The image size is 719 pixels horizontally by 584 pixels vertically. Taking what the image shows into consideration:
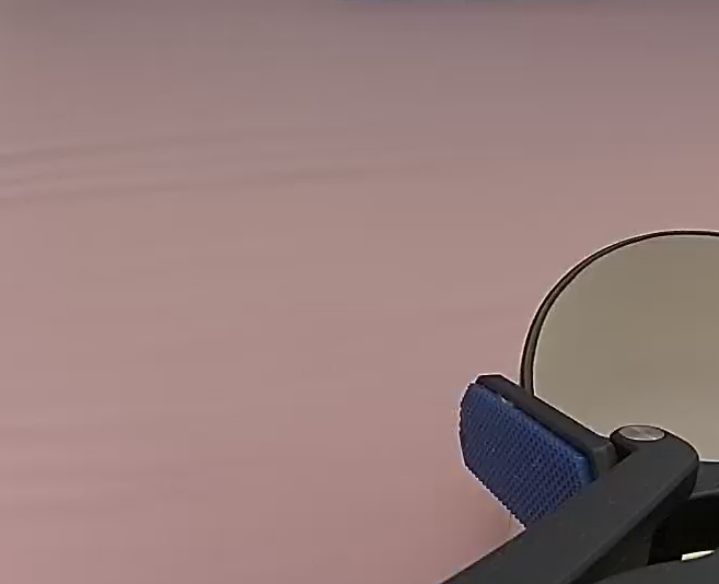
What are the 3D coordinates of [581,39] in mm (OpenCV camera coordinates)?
(120, -127, 404)

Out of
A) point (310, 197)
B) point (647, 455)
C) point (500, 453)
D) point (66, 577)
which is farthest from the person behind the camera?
point (310, 197)

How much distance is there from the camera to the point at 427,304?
25.9 cm

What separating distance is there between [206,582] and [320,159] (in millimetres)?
176

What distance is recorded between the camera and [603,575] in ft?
0.257

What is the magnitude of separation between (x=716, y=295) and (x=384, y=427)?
9.6 centimetres

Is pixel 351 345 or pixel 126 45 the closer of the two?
pixel 351 345

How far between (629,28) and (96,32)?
0.286m

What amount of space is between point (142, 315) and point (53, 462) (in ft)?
0.193

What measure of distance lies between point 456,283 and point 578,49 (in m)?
0.191

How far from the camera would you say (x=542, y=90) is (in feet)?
1.186

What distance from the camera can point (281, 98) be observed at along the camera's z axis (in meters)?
0.344

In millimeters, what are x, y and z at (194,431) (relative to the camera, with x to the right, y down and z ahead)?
(-44, 38, 216)

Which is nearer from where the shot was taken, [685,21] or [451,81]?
[451,81]

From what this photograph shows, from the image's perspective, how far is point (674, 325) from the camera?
0.202m

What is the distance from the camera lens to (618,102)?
0.358 meters

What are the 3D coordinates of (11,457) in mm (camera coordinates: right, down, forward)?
(-91, 47, 204)

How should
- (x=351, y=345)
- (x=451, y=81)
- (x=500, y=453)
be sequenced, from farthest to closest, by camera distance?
(x=451, y=81)
(x=351, y=345)
(x=500, y=453)

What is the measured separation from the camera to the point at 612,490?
8.8 centimetres

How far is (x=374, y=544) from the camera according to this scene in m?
0.196

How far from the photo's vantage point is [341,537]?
19.7 centimetres

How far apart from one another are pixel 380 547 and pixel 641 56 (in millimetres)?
305

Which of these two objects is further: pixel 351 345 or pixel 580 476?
pixel 351 345
